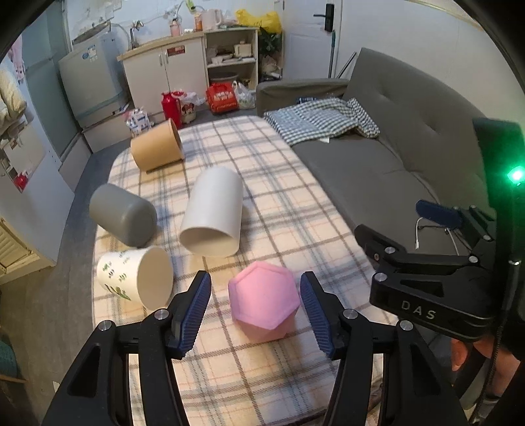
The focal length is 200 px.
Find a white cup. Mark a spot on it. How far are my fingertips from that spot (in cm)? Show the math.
Where the fingertips would meet: pixel (254, 277), depth ≈ 13.1 cm
White cup: pixel (213, 213), depth ≈ 21.1 cm
Forward = object depth − fingertip depth = 21.1 − 13.1 = 8.0 cm
Right of the fingertips ≈ -4.3 cm
Down from the fingertips ≈ -4.6 cm
Distance = √(forward² + right² + down²) = √(8.0² + (-4.3)² + (-4.6)²) = 10.2 cm
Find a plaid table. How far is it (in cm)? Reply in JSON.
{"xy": [269, 197], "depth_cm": 31.2}
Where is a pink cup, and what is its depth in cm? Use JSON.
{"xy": [264, 301], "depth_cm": 13.2}
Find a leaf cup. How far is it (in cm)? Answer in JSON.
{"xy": [136, 280], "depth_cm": 16.5}
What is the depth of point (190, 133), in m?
0.436
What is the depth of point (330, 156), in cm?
69.9
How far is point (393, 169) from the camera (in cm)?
67.2
